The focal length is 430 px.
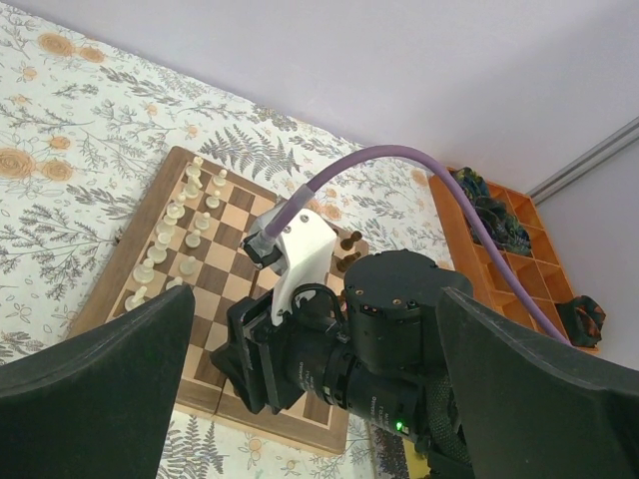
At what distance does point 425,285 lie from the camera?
22.6cm

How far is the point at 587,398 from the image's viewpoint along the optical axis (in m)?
0.067

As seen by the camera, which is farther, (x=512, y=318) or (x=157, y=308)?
(x=512, y=318)

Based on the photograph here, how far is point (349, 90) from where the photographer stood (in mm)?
693

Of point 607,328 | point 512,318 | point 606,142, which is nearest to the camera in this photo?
point 512,318

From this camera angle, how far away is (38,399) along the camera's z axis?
0.067 m

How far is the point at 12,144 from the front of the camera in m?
0.454

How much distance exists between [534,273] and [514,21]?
43.2cm

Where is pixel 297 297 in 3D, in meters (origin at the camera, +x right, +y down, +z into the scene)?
(-0.016, 0.042, 0.308)

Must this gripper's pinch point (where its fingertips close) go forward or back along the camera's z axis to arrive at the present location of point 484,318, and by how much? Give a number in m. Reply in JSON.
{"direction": "back", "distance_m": 0.038}

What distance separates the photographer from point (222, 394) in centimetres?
40.5

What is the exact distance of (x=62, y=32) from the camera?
22.20 inches

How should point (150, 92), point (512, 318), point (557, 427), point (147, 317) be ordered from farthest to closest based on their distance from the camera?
point (512, 318) > point (150, 92) > point (147, 317) > point (557, 427)

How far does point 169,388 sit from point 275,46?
0.591m

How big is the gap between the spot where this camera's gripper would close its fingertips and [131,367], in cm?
6.6

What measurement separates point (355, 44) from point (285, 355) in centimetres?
49.1

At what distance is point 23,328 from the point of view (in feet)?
1.228

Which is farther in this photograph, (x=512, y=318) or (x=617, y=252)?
(x=617, y=252)

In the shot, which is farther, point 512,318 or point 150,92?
point 512,318

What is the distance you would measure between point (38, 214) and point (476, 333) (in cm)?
45.7

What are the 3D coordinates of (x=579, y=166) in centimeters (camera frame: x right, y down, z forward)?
(53.0, -14.9, 86.4)

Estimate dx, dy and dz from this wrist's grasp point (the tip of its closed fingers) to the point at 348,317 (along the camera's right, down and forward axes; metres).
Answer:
(0.018, 0.025, 0.097)

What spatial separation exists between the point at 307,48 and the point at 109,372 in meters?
0.617

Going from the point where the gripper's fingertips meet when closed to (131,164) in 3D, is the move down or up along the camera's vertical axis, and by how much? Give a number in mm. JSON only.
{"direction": "up", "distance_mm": 111}

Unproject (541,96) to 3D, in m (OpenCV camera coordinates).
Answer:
(0.378, -0.244, 0.725)

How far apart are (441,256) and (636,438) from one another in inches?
27.42

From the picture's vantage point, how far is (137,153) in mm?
528
